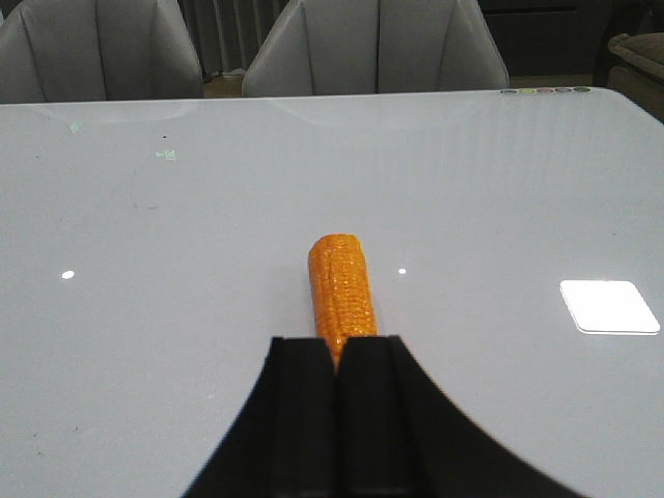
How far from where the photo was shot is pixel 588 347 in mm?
338

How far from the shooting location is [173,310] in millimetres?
390

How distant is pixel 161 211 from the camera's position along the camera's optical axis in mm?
531

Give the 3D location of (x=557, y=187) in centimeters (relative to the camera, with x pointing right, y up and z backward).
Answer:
(23.7, 5.1, -53.1)

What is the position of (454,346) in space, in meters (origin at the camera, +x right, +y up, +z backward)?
(0.085, -0.073, -0.345)

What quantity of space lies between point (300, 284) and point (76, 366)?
0.167 m

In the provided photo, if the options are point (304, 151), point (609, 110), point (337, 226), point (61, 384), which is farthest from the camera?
point (609, 110)

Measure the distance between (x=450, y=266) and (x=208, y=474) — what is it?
37.0 centimetres

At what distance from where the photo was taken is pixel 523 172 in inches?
22.20

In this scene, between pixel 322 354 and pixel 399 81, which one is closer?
pixel 322 354

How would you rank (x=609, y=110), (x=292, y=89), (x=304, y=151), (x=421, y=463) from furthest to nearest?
(x=292, y=89) > (x=609, y=110) > (x=304, y=151) > (x=421, y=463)

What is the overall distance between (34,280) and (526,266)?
16.05 inches

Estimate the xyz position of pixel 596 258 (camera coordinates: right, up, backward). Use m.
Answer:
(0.219, -0.018, -0.421)

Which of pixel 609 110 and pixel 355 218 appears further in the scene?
pixel 609 110

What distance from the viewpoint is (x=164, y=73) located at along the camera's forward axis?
3.632 ft

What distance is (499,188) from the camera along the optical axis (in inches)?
21.07

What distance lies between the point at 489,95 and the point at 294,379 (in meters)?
0.796

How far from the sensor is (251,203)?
53.4cm

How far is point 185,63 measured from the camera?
1.061 metres

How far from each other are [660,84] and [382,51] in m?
0.784

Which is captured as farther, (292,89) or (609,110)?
(292,89)

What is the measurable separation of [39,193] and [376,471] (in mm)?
612

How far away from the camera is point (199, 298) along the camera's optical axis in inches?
15.84
